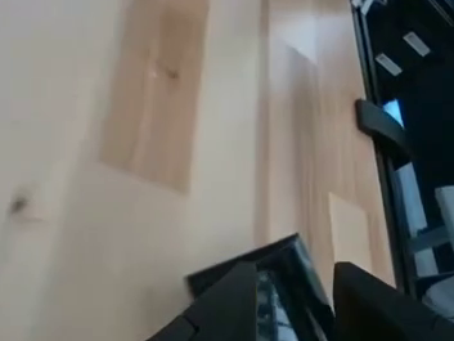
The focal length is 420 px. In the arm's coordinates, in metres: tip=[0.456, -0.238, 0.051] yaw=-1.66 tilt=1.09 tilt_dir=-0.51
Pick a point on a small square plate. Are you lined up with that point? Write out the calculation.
Small square plate: pixel (286, 313)
Going straight down, the gripper lands at: (191, 336)
Gap right in the picture ≈ 0.030 m
Gap up in the picture ≈ 0.011 m
Picture right, in the arm's axes = (cos(yaw), sin(yaw)) = (cos(-1.66), sin(-1.66)) = (-0.089, -0.996)
Picture up, in the arm's axes = (-sin(yaw), cos(yaw)) = (0.996, -0.089)
Move = gap right × picture right + gap up × picture up = 0.030 × (-0.089, -0.996) + 0.011 × (0.996, -0.089) = (0.008, -0.031) m
New position = tip + move = (0.456, -0.238) + (0.008, -0.031) = (0.464, -0.269) m
Length of the move = √(0.008² + (-0.031)²) = 0.032 m
Lined up (within 0.02 m)? 0.032 ≥ 0.02, so no
